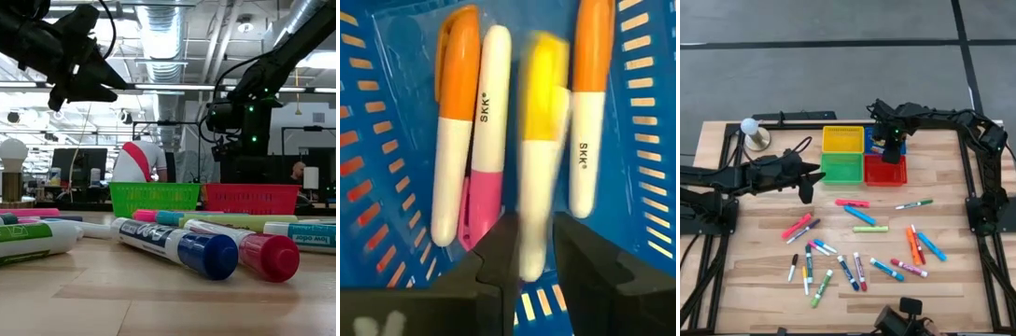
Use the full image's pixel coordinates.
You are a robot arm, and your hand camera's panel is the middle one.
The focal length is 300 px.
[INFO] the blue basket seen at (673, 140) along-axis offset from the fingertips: 0.6 centimetres.
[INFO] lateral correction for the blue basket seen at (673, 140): Right.
